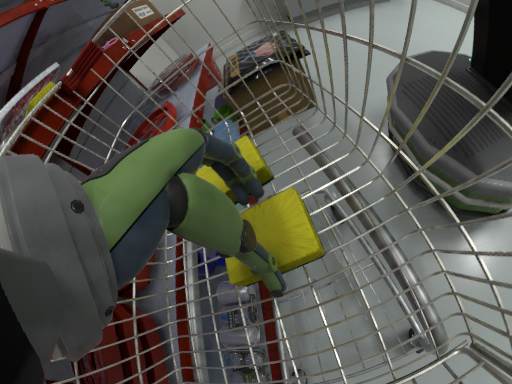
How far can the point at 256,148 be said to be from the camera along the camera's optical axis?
0.269 m

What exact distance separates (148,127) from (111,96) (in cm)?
62.1

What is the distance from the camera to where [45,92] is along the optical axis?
0.177 meters

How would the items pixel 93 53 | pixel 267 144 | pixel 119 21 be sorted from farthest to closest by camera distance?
pixel 267 144 > pixel 119 21 > pixel 93 53

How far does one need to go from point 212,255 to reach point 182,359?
18.41 inches

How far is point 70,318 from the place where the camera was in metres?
0.025

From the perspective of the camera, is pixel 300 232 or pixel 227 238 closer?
pixel 227 238

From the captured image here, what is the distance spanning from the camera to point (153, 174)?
0.224ft

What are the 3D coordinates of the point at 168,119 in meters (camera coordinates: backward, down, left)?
(-0.564, -0.222, 0.268)

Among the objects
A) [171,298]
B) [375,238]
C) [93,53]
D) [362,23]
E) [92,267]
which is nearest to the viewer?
[92,267]

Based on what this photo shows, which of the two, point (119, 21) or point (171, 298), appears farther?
point (119, 21)

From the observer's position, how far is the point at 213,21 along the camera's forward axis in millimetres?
1774

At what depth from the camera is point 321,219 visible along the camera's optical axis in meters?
0.695

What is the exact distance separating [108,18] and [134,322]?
0.850 m

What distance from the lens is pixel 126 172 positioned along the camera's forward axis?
0.061 metres

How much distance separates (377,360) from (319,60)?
1.581 m

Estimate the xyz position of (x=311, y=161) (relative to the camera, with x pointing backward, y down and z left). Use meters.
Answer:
(-0.826, -0.126, -0.230)

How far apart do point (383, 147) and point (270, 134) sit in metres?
0.554

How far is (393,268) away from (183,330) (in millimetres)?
317

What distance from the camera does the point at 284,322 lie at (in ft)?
1.915

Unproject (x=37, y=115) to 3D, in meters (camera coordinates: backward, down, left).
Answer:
(-0.153, -0.106, 0.301)

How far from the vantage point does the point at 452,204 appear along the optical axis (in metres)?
0.395

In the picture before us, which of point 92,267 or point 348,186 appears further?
point 348,186
